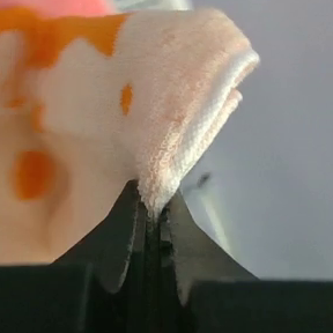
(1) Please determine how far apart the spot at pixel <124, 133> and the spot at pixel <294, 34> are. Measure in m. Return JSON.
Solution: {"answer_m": 0.268}
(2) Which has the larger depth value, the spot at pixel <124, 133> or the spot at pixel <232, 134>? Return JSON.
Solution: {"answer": "spot at pixel <232, 134>"}
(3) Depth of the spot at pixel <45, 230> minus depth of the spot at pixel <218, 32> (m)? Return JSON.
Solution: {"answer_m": 0.049}
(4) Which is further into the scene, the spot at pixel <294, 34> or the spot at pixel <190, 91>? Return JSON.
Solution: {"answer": "spot at pixel <294, 34>"}
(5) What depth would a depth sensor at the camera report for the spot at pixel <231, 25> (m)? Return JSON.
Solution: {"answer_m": 0.129}
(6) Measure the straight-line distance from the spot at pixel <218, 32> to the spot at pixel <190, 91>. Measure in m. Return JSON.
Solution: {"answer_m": 0.022}
